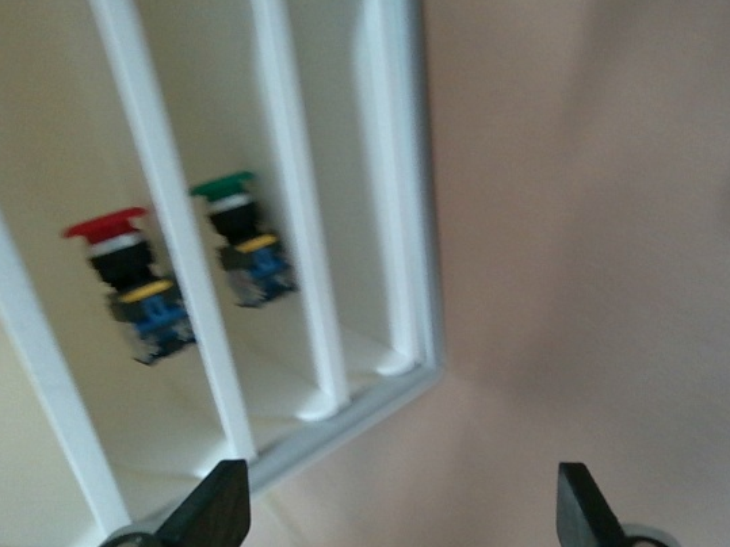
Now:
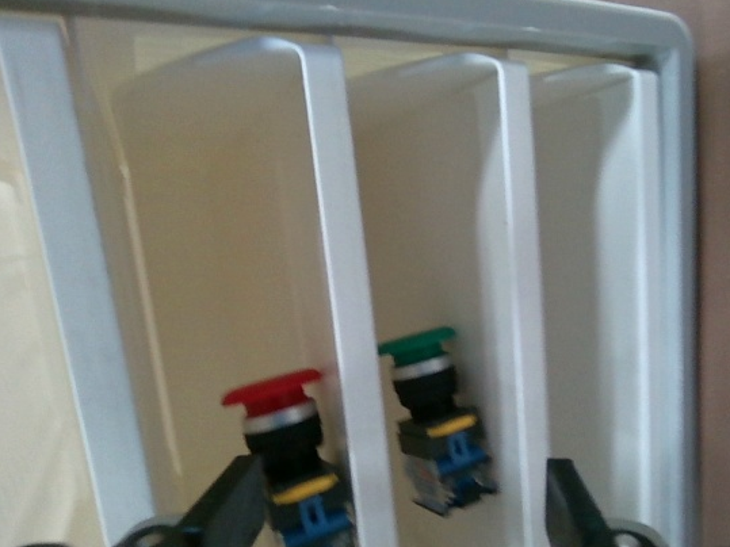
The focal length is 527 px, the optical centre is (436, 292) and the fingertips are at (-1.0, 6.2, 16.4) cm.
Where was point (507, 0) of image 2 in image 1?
out of view
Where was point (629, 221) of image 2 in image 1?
[376, 84]
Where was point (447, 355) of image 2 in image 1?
[247, 193]
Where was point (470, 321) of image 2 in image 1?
[262, 165]
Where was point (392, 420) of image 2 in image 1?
[209, 245]
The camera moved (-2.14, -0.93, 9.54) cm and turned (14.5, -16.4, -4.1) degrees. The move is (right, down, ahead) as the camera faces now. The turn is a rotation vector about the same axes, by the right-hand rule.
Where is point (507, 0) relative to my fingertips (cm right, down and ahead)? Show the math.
Match in image 1: out of view, so can't triangulate
Depth by eye ≈ 16.5 cm
Right of the camera ≈ 2.2 cm
Down from the camera ≈ -9.3 cm
Offset = (right, down, depth) − fingertips = (2.2, -9.3, 16.5) − (-1.0, 6.2, 16.4) = (3.2, -15.5, 0.1) cm
If I closed now, would that point be between the fingertips? no
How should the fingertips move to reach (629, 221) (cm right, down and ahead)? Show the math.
Match in image 1: (376, 84)
Lens distortion: small
Corrected for the turn = (376, 84) rotated by (-14.5, 16.4, 4.1) degrees = (537, 228)
Shift in x = 537 − 629 = -92 px
Pixels from centre = 537 − 436 = 101 px
Depth = (focal length × move right − pixels from centre × move ahead) / shift = (527 × (-2.14) − 101 × 9.54) / (-92) = (-1127.78 − 963.54) / (-92) = -2091.32 / (-92) = 22.7 cm
Right of the camera = (x − centre x) × depth / focal length = (629 − 436) × 22.7 / 527 = 8.3 cm
Down from the camera = (y − centre y) × depth / focal length = (221 − 292) × 22.7 / 527 = -3.1 cm
Offset = (right, down, depth) − fingertips = (8.3, -3.1, 22.7) − (-1.0, 6.2, 16.4) = (9.3, -9.3, 6.3) cm
If I closed now, would that point be between the fingertips? no
